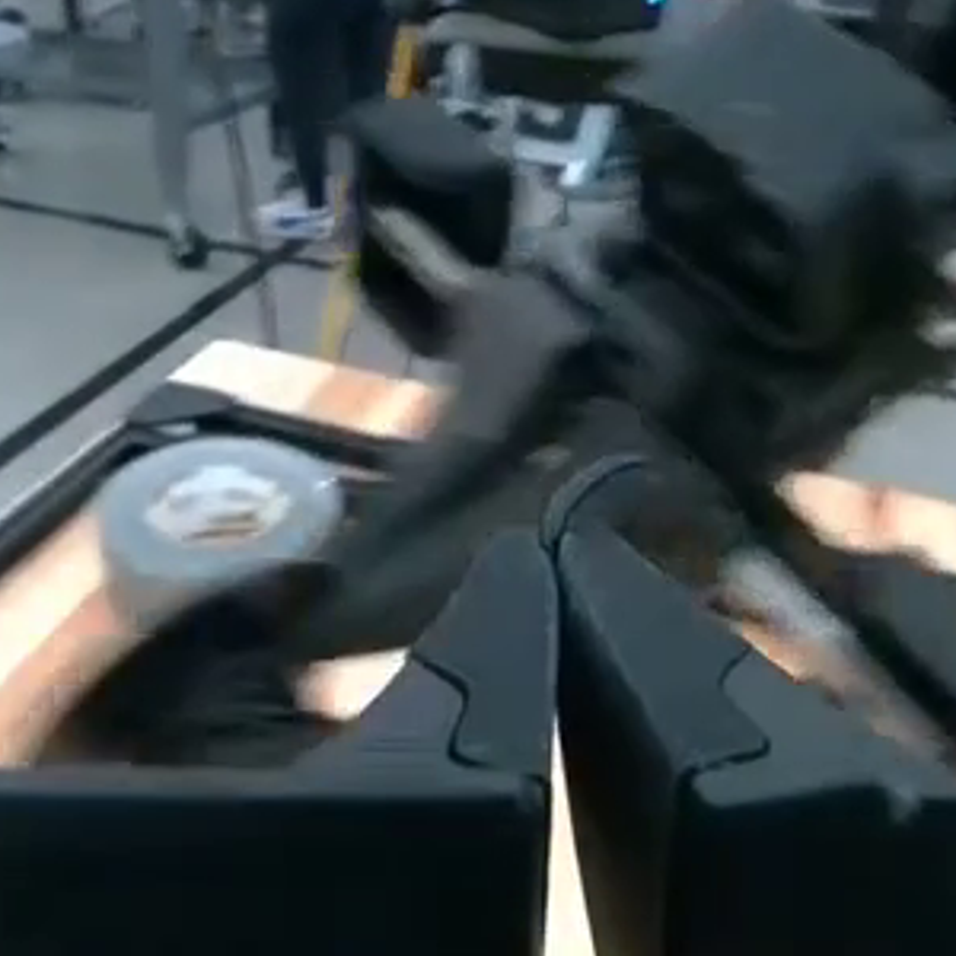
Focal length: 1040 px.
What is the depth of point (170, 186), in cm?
275.7
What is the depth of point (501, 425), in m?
0.199
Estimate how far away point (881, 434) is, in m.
2.232
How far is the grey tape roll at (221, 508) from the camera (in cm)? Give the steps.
Actual size ≈ 13.8 cm
Edge pixels: (107, 559), (326, 463)
Size in the image = √((326 − 107)² + (559 − 463)²) = 239 px
Depth = focal length × actual size ÷ size in the image = 1040 × 13.8 ÷ 239 = 60.1 cm
